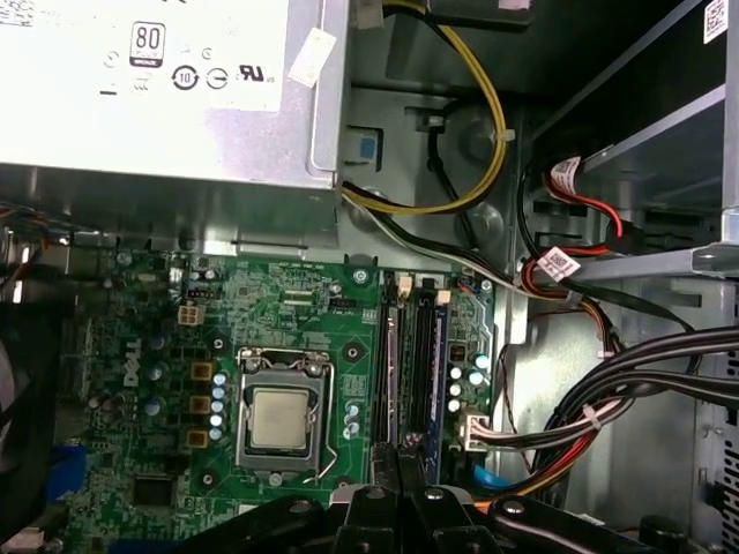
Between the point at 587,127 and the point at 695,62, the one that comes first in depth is the point at 695,62.
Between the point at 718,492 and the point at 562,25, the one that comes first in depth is the point at 562,25.
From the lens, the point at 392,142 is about 27.6 centimetres away.
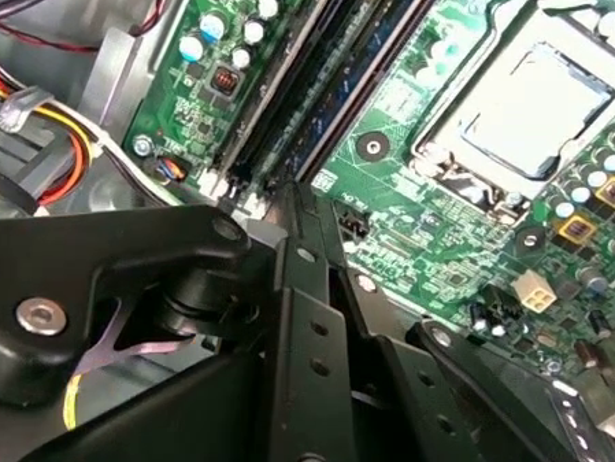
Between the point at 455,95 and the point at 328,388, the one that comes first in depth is the point at 328,388.
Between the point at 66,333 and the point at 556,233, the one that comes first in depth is the point at 66,333.
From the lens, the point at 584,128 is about 19.3 centimetres away.
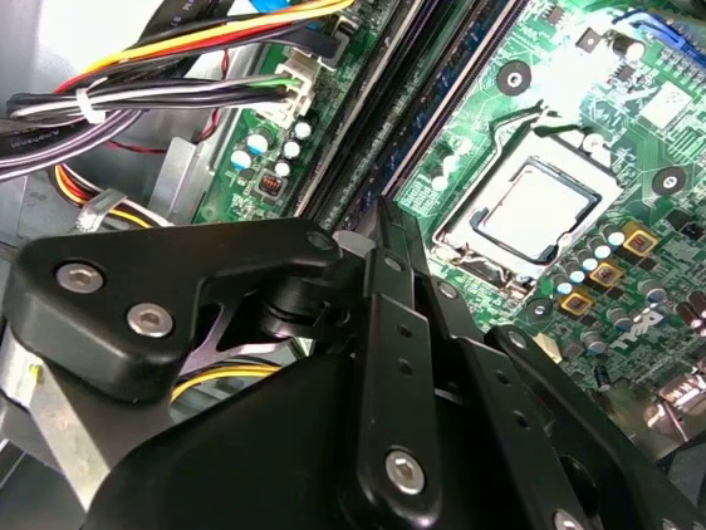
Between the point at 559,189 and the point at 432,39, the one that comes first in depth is the point at 432,39.
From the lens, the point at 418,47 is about 16.7 centimetres away.
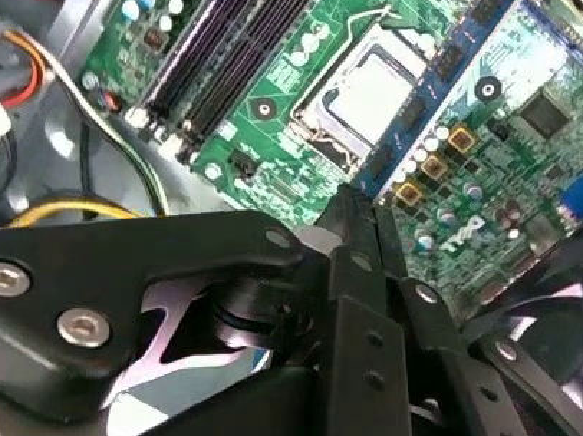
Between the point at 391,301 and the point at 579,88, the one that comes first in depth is the point at 391,301.
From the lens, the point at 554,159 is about 27.7 centimetres away.
